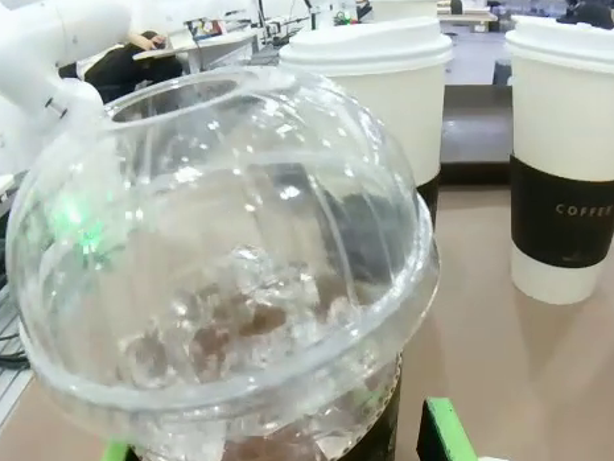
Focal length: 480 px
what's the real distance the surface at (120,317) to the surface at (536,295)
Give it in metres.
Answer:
0.276
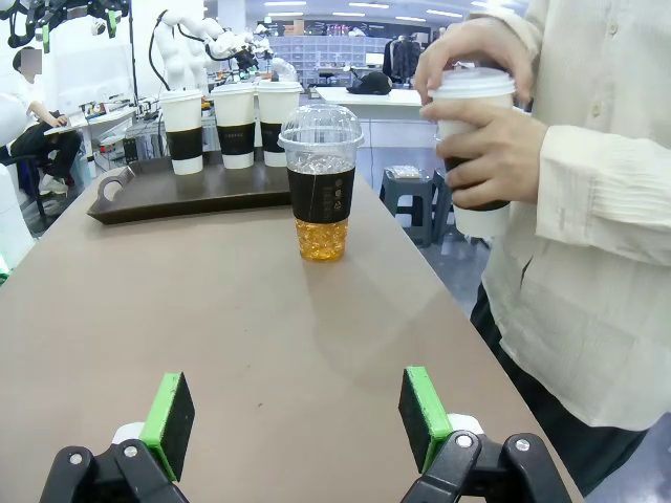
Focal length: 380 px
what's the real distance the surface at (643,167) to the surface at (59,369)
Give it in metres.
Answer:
0.522
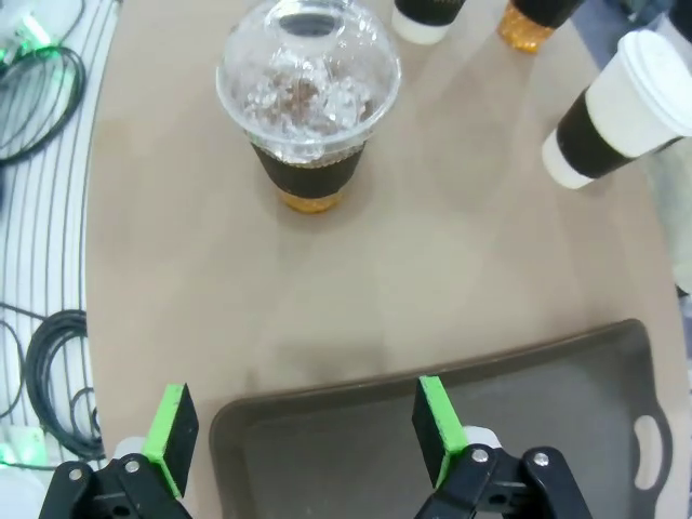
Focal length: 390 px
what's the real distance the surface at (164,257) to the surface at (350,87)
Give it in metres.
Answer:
0.211
